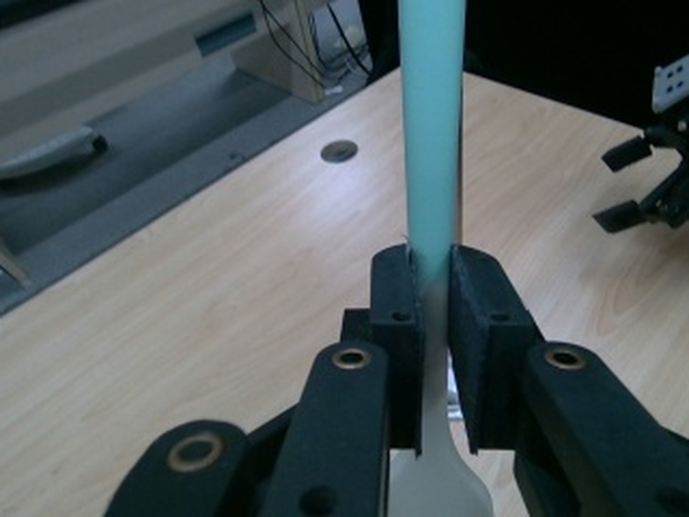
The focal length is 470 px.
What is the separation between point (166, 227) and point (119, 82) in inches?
45.02

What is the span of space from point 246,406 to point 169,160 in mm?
1720

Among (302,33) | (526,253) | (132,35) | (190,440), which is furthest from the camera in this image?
(302,33)

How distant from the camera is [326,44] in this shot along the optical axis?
226.4cm

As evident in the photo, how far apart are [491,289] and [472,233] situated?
1.328 feet

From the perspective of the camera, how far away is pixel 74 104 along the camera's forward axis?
142.6 centimetres

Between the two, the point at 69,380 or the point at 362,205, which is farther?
the point at 362,205

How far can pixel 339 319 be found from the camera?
1.423ft

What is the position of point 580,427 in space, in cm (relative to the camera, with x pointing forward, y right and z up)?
(5.4, 2.9, -2.0)

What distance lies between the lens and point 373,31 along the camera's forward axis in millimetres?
1794

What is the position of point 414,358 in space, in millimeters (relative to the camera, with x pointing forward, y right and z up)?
(77, 12, -17)

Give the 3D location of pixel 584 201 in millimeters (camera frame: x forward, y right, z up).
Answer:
(475, 255, 61)

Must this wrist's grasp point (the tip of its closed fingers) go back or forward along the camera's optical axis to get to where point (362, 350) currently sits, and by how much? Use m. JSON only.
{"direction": "back", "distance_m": 0.038}

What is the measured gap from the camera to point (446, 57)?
3.00 inches

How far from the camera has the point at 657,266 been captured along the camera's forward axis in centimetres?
40.6

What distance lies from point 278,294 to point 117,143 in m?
1.917

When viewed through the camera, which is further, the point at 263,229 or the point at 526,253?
the point at 263,229

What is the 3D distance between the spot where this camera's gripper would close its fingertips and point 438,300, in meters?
0.005

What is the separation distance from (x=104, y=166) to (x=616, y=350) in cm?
204.7

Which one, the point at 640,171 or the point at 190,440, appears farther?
the point at 640,171

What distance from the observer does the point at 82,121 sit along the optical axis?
1466mm

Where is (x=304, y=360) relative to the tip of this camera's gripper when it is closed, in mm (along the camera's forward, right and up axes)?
(301, -54, -83)

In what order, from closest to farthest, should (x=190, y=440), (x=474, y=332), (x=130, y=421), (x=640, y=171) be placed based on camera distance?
(x=190, y=440)
(x=474, y=332)
(x=130, y=421)
(x=640, y=171)

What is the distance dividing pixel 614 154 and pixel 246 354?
39.8 centimetres

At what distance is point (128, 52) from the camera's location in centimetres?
145.3

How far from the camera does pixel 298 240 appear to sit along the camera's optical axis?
1.686 feet

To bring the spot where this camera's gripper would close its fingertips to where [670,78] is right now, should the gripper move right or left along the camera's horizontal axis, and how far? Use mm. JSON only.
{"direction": "right", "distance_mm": 223}
